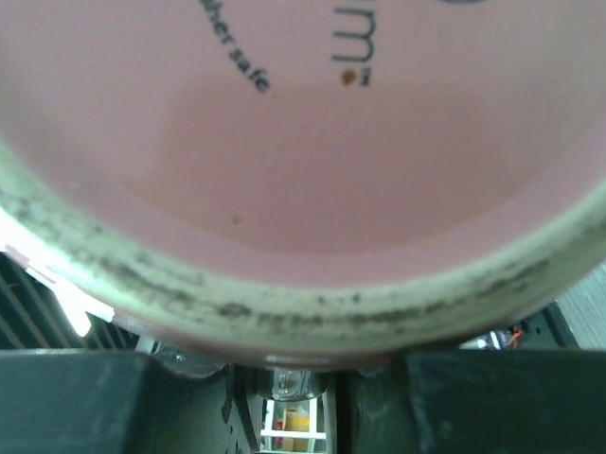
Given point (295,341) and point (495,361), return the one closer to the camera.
point (495,361)
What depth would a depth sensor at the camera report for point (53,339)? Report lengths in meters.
2.375 m
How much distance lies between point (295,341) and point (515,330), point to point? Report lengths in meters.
0.416 m
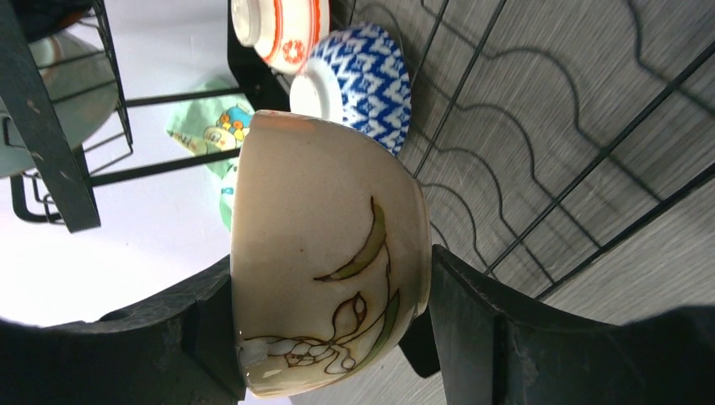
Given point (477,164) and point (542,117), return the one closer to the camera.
point (542,117)
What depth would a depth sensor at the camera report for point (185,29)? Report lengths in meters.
0.432 m
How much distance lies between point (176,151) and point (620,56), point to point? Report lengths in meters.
0.551 m
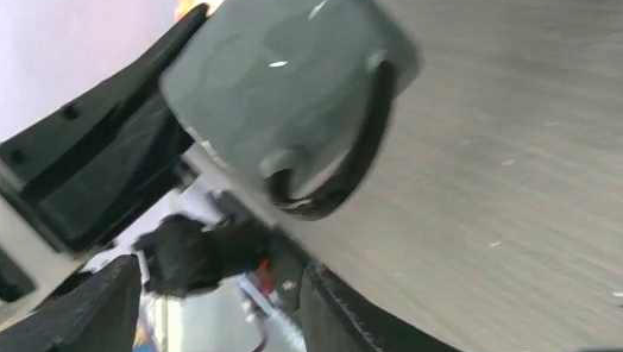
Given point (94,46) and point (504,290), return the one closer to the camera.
point (504,290)
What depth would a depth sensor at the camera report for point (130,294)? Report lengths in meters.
0.121 m
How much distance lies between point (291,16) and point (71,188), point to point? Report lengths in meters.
0.126 m
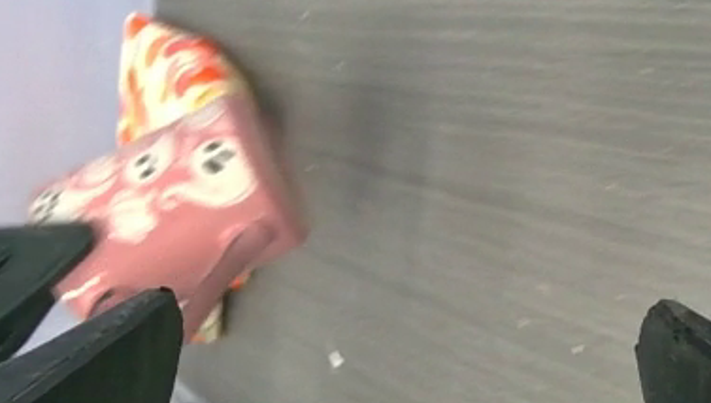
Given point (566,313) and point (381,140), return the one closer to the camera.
point (566,313)
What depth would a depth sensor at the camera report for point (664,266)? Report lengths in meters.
0.334 m
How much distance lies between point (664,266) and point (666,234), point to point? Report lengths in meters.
0.014 m
